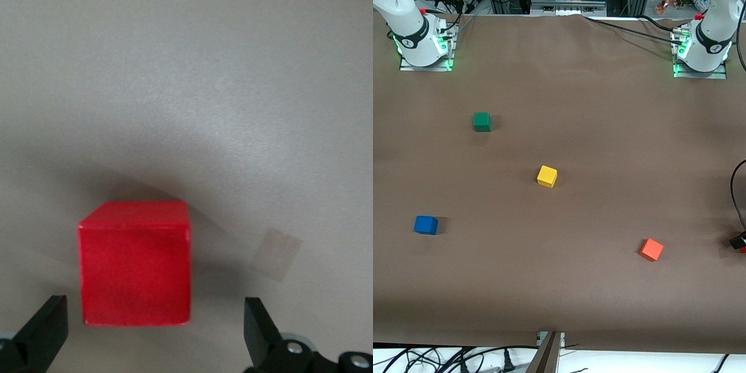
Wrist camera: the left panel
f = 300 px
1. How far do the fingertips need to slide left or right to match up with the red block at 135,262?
0.007 m to the left
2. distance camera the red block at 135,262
approximately 0.132 m
